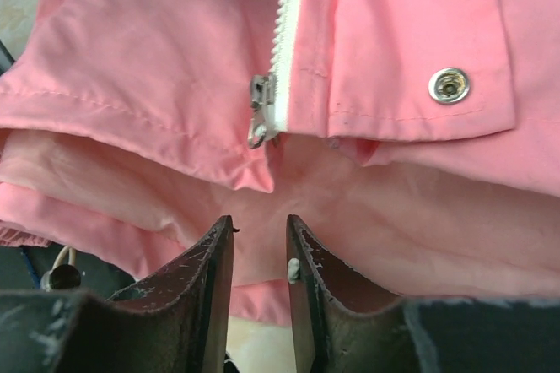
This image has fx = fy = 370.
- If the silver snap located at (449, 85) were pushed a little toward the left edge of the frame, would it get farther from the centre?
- no
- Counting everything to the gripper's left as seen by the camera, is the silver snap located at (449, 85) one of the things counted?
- no
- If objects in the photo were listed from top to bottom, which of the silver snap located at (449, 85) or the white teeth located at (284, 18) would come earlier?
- the white teeth
